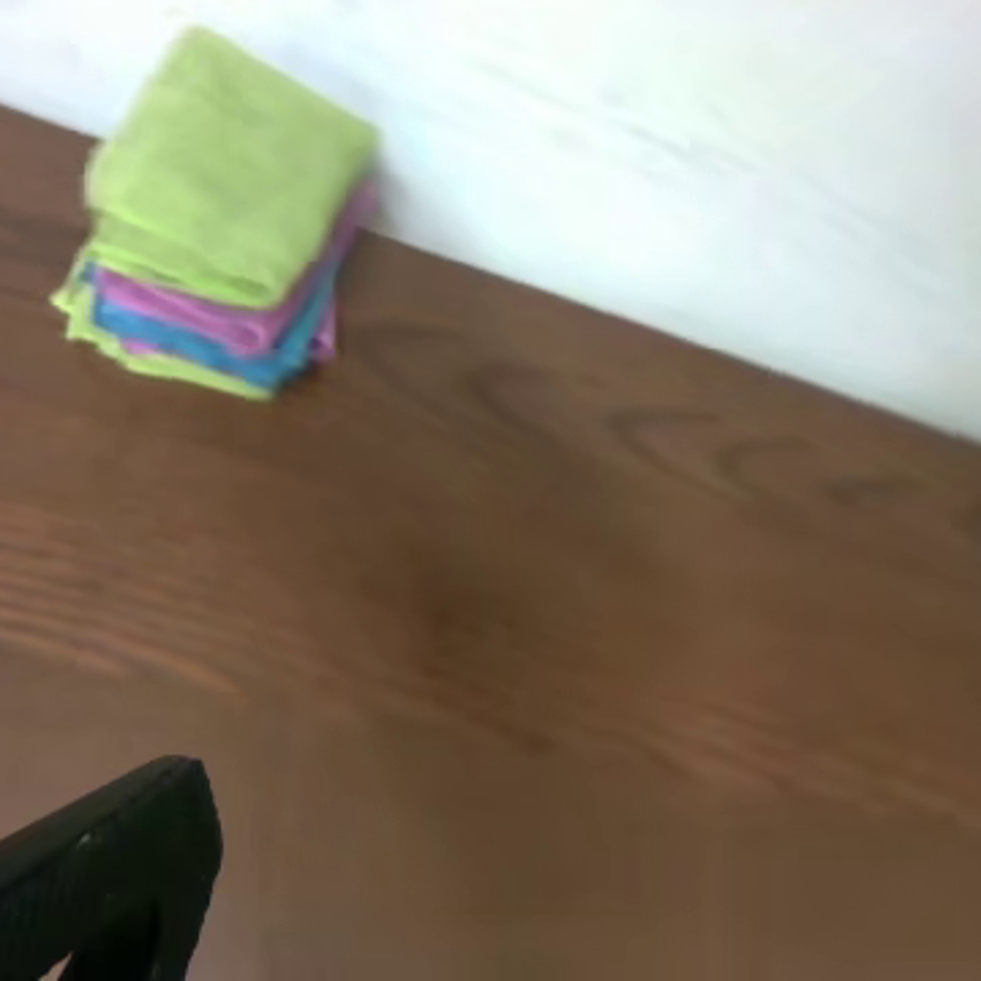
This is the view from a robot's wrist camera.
To pick up the cloth near (222, 175), how wide is it across in m? No need to be exact.
Answer: ~0.12 m
please estimate depth for the cloth near (222, 175)
Answer in m. No need to be exact.
Answer: ~0.46 m
